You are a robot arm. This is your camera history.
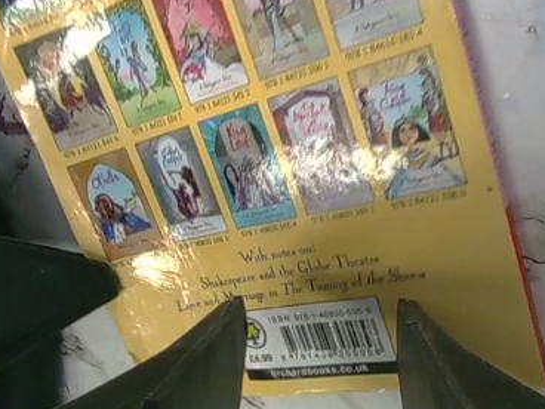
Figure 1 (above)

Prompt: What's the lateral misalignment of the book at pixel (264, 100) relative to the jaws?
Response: 14 mm to the left

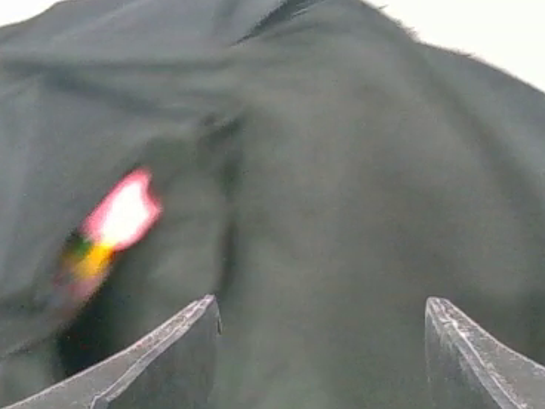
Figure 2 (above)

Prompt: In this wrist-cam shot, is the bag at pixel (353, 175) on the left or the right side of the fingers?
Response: Right

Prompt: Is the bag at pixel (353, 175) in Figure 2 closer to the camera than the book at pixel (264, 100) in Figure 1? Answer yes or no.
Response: No

